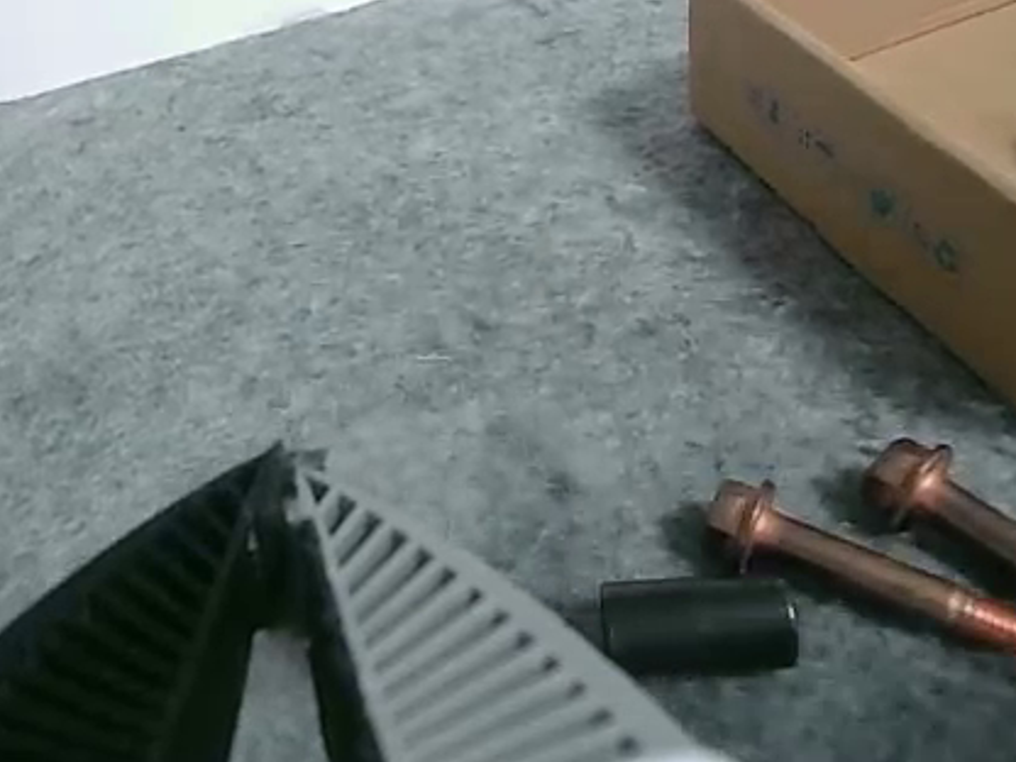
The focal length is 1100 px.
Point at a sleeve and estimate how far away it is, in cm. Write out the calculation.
Pixel: (697, 626)
Edge pixels: (599, 626), (797, 626)
Size in the image = 797 - 599 = 198 px
Actual size ≈ 3.4 cm
Distance = focal length × actual size / size in the image = 1100 × 3.4 / 198 = 18.9 cm
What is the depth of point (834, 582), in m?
0.21
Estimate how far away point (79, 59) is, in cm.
45.1
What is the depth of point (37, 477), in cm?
28.5
